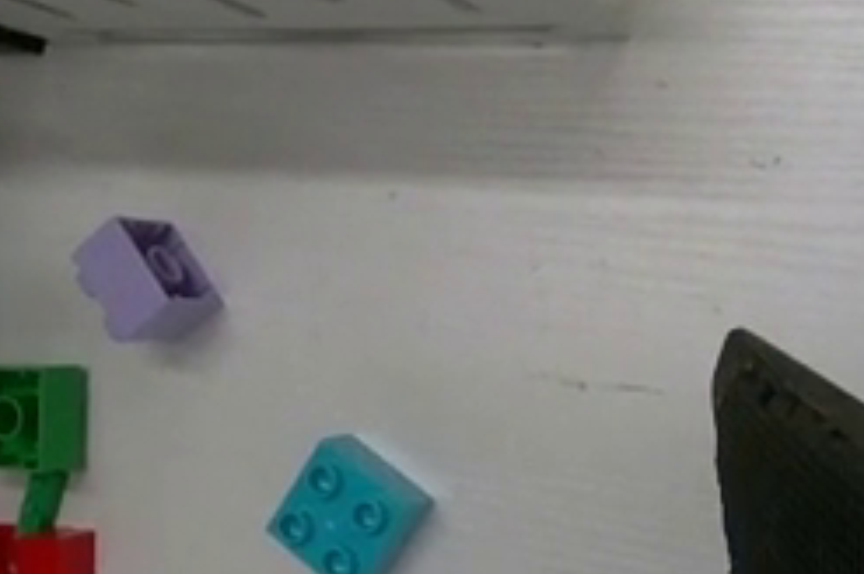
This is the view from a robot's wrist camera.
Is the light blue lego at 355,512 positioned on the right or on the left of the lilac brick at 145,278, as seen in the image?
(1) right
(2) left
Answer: 1
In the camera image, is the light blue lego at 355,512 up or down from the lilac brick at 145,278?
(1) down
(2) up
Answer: 1
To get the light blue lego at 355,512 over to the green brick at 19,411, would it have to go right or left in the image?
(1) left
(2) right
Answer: 1
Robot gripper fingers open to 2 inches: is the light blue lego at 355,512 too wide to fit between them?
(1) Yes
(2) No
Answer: 2
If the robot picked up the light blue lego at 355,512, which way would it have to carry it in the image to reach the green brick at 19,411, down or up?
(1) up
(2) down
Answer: 1
